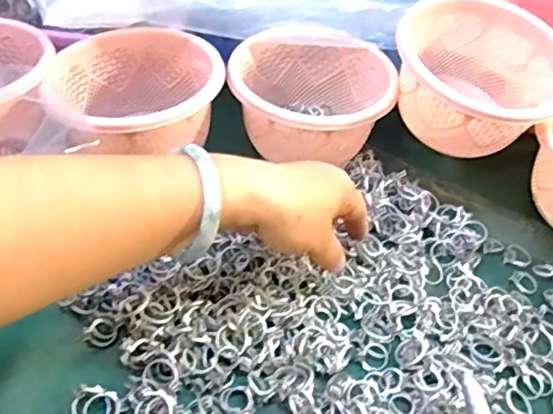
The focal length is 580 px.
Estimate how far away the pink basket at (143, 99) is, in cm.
50.0
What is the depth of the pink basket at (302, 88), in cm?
53.1
